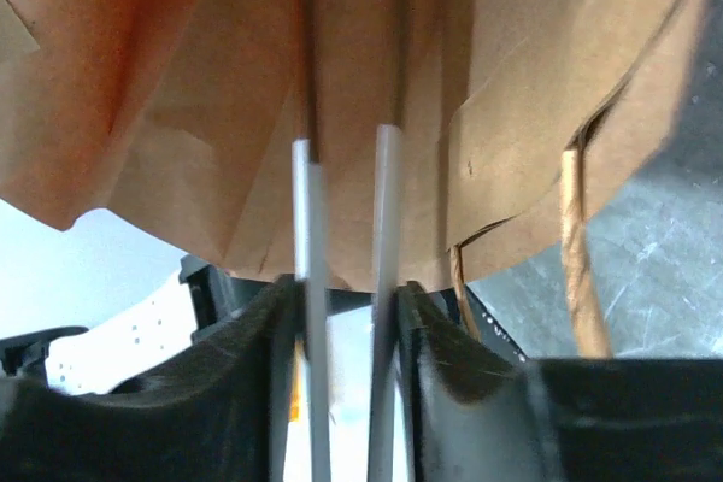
> Is the brown paper located at (135,121) at a distance of less than 15 centimetres from the tips of the gripper fingers? Yes or no?
yes
